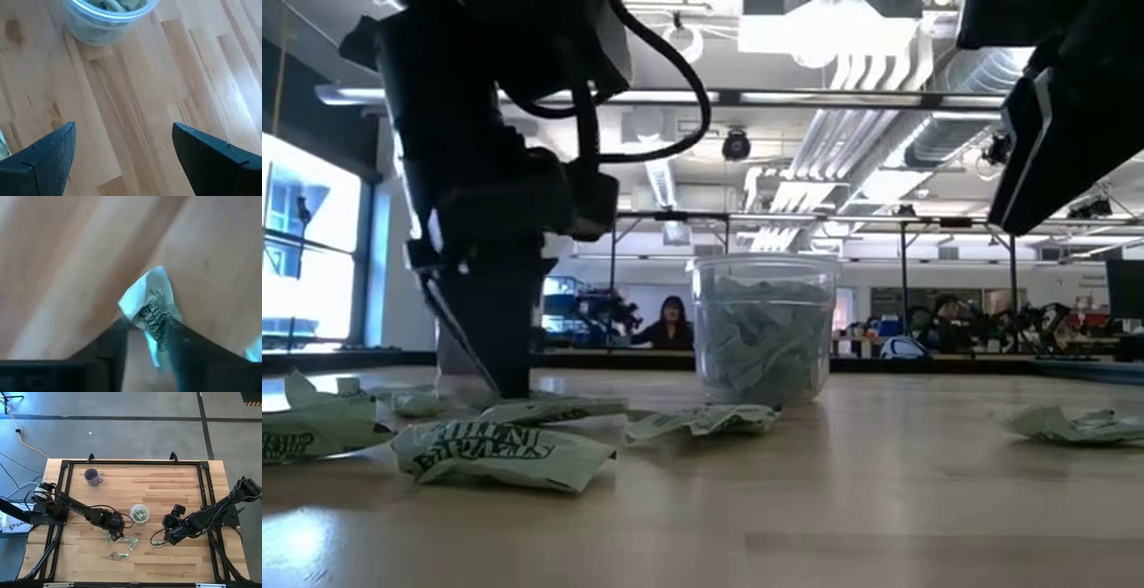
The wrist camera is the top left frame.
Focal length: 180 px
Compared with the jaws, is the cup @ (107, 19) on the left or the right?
left
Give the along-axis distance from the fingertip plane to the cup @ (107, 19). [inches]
2.6 in
